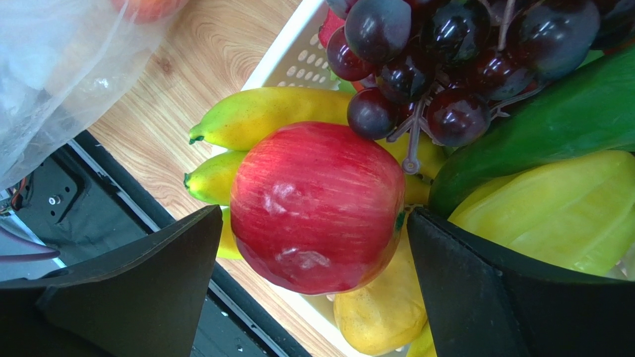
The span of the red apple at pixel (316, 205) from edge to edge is 2.8 in.
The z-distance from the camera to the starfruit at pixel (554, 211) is 4.9 in.
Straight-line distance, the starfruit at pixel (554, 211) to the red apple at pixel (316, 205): 3.7 in.
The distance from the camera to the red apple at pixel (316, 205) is 4.6 in.
